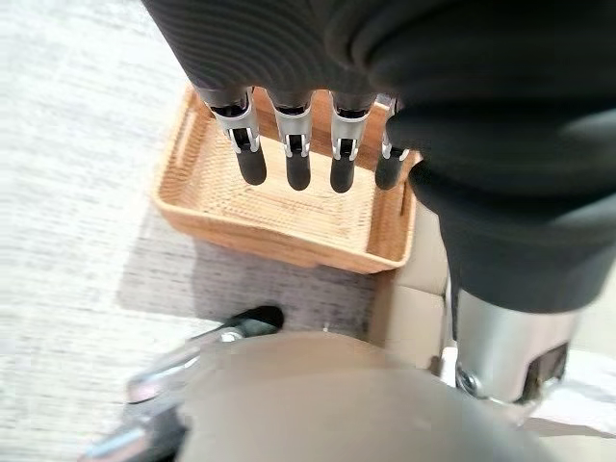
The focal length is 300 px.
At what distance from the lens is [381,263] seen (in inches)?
18.62

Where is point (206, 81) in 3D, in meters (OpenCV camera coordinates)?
(-0.032, -0.050, 0.090)

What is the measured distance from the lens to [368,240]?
1.924 ft

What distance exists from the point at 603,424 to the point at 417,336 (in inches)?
8.33

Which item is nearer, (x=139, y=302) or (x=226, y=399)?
(x=226, y=399)

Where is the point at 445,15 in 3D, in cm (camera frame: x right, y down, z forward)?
(2.0, -3.5, 4.6)

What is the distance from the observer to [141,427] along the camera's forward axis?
0.162 meters

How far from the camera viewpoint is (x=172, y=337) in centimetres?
57.4

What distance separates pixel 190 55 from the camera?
0.080 meters

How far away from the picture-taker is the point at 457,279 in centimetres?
7.4

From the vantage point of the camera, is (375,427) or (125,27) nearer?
(375,427)

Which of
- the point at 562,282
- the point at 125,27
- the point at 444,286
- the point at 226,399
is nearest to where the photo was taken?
the point at 562,282

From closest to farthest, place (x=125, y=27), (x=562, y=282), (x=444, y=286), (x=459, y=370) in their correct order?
(x=562, y=282), (x=459, y=370), (x=444, y=286), (x=125, y=27)

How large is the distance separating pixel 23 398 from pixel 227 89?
2.244 ft

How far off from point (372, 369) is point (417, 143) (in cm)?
9.8

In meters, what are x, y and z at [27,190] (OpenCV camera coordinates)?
(-0.539, -0.109, 0.565)

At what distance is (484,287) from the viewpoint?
0.068m

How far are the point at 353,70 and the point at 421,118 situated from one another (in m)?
0.025

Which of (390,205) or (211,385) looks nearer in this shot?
(211,385)

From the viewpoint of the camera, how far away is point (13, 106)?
23.13 inches

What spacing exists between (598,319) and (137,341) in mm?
688

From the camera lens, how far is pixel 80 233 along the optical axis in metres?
0.572

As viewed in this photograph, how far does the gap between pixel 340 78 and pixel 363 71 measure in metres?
0.015
